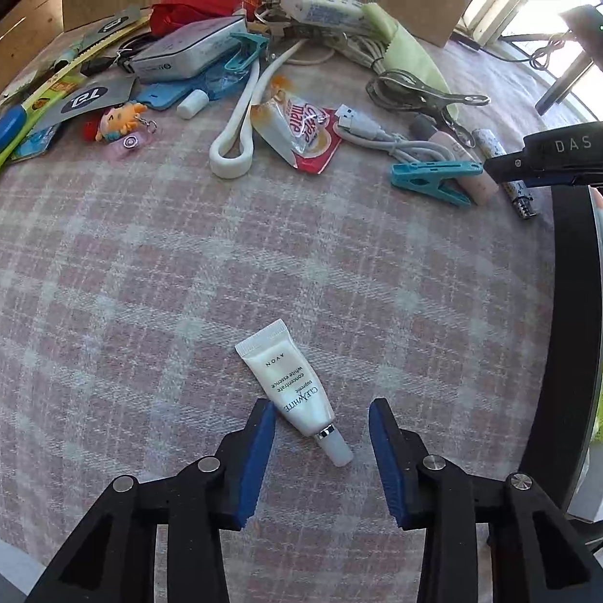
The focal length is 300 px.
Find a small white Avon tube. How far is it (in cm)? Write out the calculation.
Pixel: (291, 384)
Edges: (279, 412), (322, 385)
Size in the image = √((322 − 279)² + (412 − 385)²) = 51 px
Physical size ≈ 2.2 cm
Distance from the camera = focal length × physical size ÷ size in the image = 300 × 2.2 ÷ 51 = 12.9 cm
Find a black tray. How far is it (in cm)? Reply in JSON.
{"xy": [570, 310], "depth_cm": 15.3}
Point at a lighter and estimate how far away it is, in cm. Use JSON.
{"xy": [519, 195], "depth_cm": 16.7}
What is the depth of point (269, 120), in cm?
12.5
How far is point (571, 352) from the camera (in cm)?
14.3
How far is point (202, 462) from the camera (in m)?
0.075
